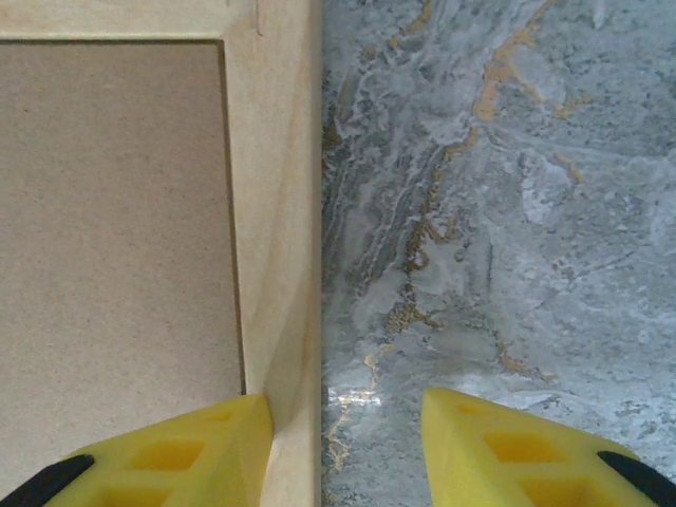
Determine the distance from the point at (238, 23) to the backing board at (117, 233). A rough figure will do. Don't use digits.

fifty-two millimetres

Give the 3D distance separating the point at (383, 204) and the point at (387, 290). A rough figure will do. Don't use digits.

twenty-one millimetres

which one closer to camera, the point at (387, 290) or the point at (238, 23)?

the point at (238, 23)

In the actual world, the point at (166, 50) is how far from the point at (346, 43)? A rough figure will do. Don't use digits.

thirty-five millimetres

